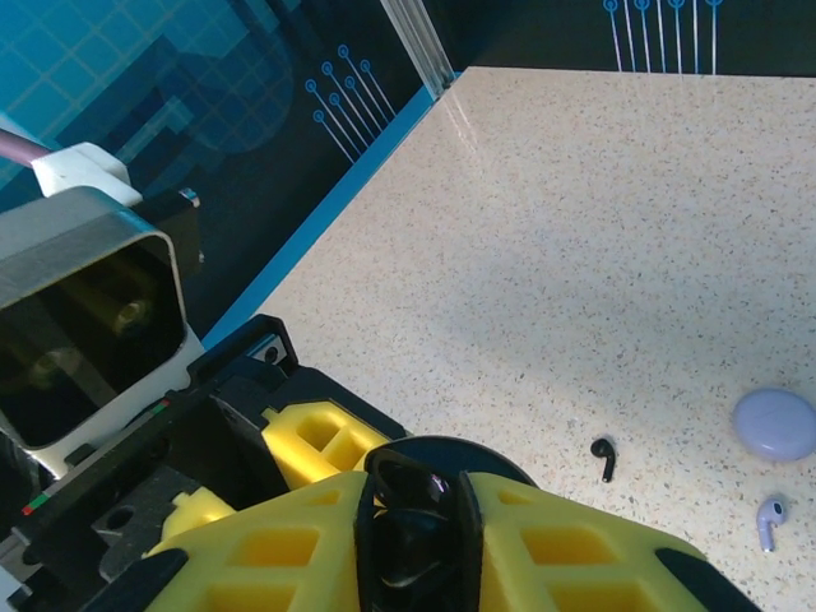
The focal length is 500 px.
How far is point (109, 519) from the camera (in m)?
0.116
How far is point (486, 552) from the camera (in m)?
0.064
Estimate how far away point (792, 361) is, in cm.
36.0
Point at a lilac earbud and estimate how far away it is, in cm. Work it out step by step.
Location: (772, 513)
Edges: (760, 544), (778, 498)
Apparent size = √((778 - 760)² + (544 - 498)²) = 49 px
Actual size ≈ 3.1 cm
Depth = focal length · actual size / apparent size = 500 · 3.1 / 49 = 31.6 cm
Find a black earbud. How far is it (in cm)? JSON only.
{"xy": [602, 446], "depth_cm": 38.5}
